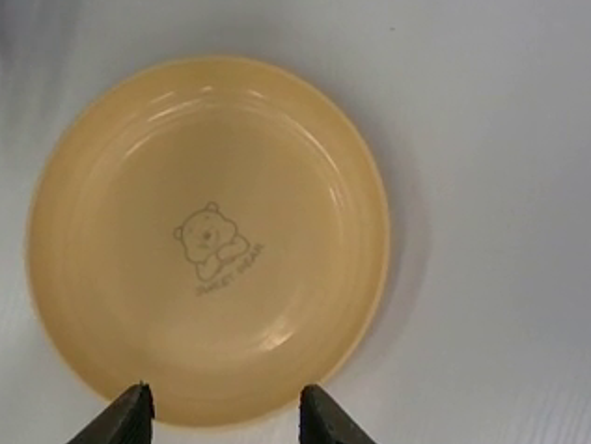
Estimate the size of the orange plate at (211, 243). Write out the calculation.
Real size ≈ 19.5 cm
Edge pixels: (207, 58), (207, 424)
Size in pixels = 424 − 58 = 366 px
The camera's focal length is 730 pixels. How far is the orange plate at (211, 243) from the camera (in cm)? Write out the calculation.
Depth = focal length × real size / size in pixels = 730 × 19.5 / 366 = 38.9 cm
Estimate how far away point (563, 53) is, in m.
0.373
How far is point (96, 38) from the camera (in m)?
0.434
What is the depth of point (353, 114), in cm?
39.6
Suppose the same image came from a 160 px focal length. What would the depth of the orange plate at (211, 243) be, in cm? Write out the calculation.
Depth = focal length × real size / size in pixels = 160 × 19.5 / 366 = 8.5 cm
